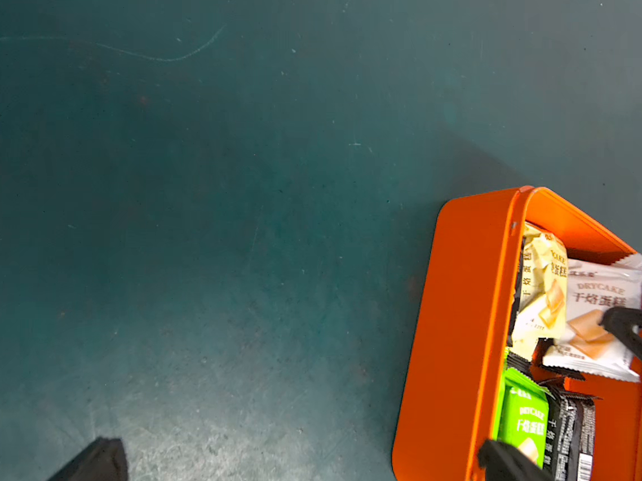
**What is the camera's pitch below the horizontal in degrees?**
59 degrees.

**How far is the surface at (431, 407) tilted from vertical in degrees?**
3 degrees.

